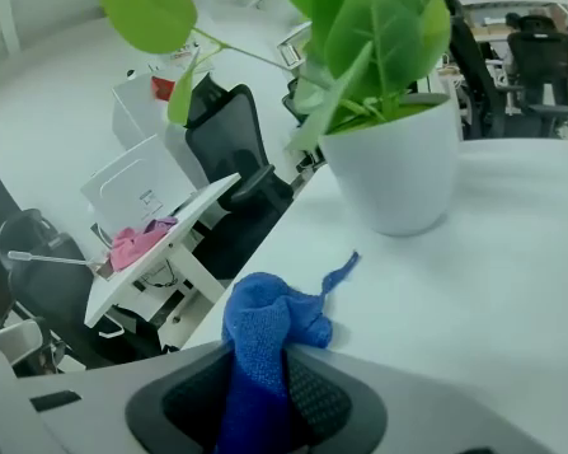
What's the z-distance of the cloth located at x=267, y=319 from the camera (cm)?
9.7
